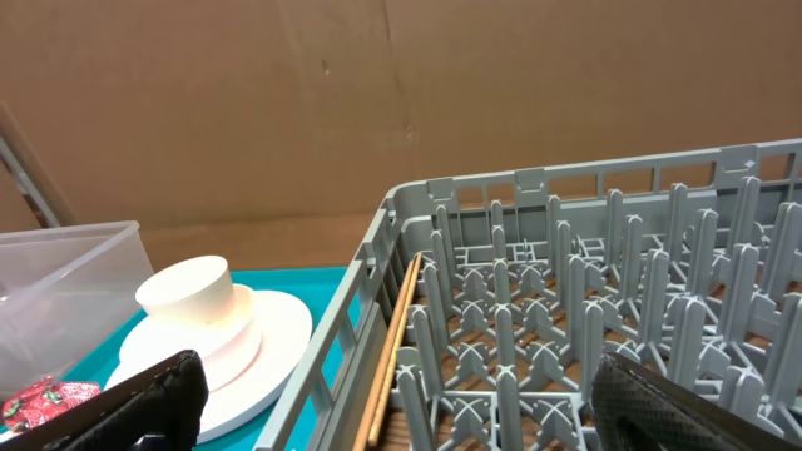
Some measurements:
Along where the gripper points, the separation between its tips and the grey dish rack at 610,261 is 27.2 cm.
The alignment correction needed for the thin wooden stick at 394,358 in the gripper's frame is 0.4 cm left and 16.1 cm down.
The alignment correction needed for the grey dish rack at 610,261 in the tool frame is 20.5 cm right and 12.5 cm down.
